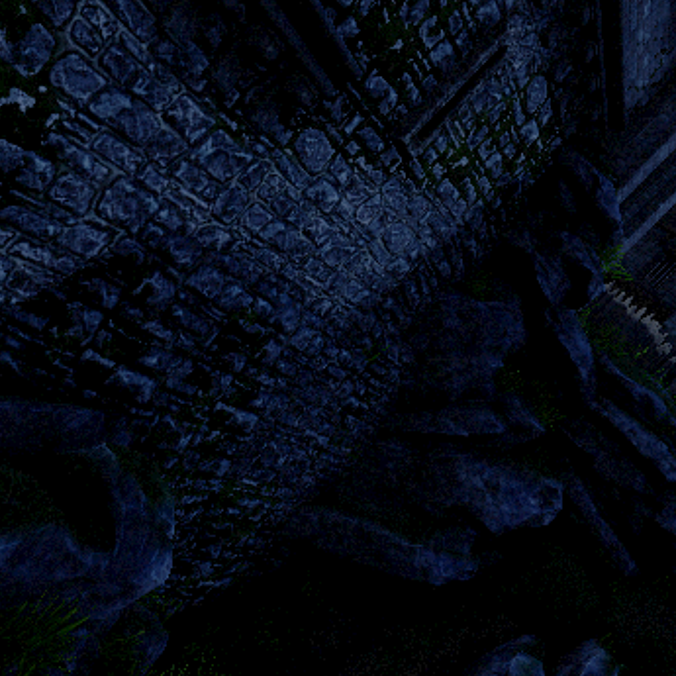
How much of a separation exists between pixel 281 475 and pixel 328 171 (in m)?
7.18

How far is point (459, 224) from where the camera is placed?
12.8 m

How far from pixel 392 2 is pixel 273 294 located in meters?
4.67

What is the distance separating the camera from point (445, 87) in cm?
925

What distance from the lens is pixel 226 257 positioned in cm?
880

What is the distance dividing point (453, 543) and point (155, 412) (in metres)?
9.32

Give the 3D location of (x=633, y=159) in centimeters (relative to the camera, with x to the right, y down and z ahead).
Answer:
(737, -461, 1619)

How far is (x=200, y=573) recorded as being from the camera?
13.5 m

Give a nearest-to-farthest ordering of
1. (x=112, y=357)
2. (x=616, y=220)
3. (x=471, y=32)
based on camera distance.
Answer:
(x=112, y=357), (x=471, y=32), (x=616, y=220)

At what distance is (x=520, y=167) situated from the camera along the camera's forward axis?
1281cm

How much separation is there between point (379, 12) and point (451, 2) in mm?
1340

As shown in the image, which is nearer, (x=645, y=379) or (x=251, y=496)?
(x=251, y=496)

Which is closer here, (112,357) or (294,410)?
(112,357)

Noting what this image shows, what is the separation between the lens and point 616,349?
59.6 feet

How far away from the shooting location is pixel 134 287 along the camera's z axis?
7.88 meters

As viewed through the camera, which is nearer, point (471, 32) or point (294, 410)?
point (471, 32)

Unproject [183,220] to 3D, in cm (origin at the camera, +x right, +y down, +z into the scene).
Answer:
(-202, -154, 780)

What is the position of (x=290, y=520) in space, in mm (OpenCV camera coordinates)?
(-1205, 4113, 15468)

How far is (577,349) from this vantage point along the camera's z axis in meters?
16.8

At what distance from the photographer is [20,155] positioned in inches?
226

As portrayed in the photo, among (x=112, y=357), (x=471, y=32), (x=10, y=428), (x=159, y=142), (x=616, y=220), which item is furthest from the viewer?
(x=616, y=220)

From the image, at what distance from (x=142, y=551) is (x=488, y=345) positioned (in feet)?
32.8

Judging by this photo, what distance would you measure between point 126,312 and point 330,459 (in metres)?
7.93
